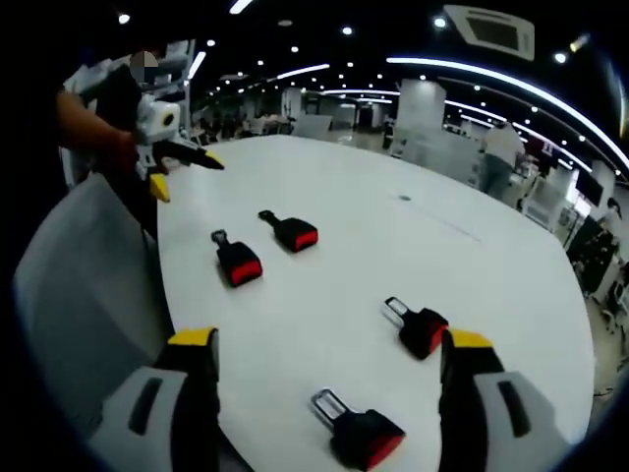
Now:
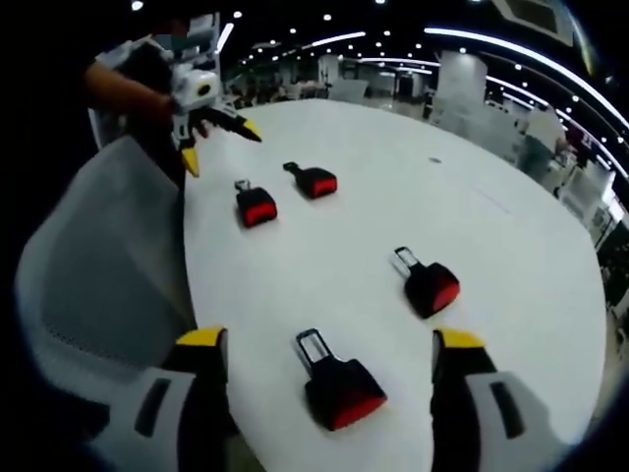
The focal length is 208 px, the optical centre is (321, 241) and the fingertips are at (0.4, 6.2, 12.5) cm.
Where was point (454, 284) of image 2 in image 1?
[444, 325]
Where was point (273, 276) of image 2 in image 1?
[271, 339]
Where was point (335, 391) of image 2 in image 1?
[363, 442]
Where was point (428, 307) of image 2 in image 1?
[423, 349]
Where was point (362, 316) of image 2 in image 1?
[365, 368]
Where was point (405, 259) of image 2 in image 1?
[395, 308]
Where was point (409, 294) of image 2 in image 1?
[404, 341]
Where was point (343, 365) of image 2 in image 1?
[362, 416]
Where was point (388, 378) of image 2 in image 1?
[401, 420]
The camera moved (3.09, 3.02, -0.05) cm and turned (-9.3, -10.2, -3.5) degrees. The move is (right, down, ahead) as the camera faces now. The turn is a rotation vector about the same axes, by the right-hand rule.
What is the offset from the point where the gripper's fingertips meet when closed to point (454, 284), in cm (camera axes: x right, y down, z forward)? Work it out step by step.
Same point in image 1: (444, 325)
Lens distortion: too large to triangulate
Depth by eye ≈ 17.0 cm
Right of the camera ≈ 13.0 cm
Down from the camera ≈ 4.2 cm
Offset = (right, down, depth) − fingertips = (13.0, 4.2, 17.0) − (0.4, 6.2, 12.5) = (12.6, -2.0, 4.5) cm
Between the fingers? no
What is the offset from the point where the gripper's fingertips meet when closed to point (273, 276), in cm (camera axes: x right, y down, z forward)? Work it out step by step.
Same point in image 1: (271, 339)
Lens distortion: too large to triangulate
Depth by eye ≈ 21.8 cm
Right of the camera = (x − centre x) × depth / focal length = (273 − 321) × 21.8 / 208 = -5.0 cm
Down from the camera = (y − centre y) × depth / focal length = (276 − 241) × 21.8 / 208 = 3.7 cm
Offset = (right, down, depth) − fingertips = (-5.0, 3.7, 21.8) − (0.4, 6.2, 12.5) = (-5.4, -2.5, 9.3) cm
Between the fingers? no
